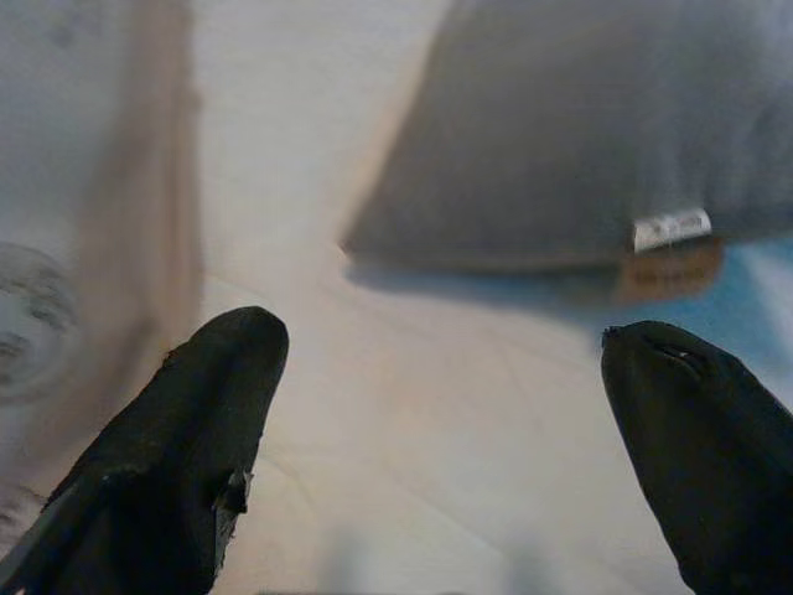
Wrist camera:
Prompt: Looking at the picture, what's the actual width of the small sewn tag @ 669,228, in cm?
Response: 1.4 centimeters

